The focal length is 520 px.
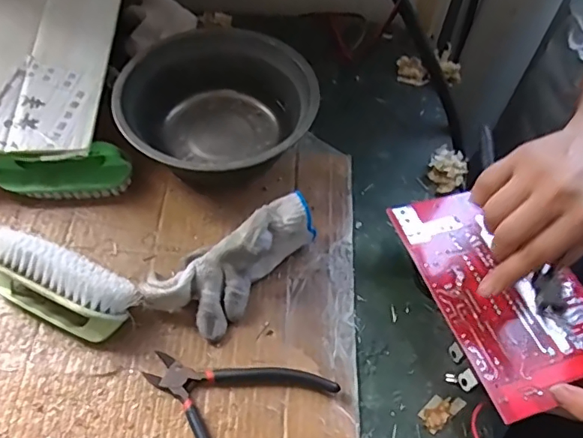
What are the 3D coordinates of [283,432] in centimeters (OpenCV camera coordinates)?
(-0.6, 16.3, 38.3)

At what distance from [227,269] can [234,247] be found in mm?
21

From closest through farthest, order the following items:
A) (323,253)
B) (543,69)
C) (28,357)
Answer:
(28,357) < (323,253) < (543,69)

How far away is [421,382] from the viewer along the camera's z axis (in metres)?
0.413

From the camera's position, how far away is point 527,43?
80.3cm

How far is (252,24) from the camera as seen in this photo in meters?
0.692

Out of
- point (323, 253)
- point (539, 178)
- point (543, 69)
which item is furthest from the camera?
point (543, 69)

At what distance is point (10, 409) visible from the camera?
15.14 inches

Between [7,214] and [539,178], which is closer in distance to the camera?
[539,178]

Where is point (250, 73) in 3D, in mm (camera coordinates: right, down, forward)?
(-46, -161, 606)

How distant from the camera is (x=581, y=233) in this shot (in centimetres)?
35.4

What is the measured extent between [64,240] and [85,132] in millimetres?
100

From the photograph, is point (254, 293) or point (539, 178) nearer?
point (539, 178)

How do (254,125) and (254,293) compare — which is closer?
(254,293)

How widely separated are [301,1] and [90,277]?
1.906ft

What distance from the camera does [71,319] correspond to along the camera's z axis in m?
0.420

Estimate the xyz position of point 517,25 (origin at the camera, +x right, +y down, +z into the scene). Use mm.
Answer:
(323, -273, 779)

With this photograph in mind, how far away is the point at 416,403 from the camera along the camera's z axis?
1.325ft

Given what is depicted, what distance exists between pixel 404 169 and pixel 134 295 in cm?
29.7

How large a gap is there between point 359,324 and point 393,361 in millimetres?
43

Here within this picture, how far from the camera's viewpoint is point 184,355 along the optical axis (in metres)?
0.417

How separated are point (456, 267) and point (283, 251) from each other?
0.478 ft

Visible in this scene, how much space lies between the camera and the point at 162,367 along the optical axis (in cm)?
40.8
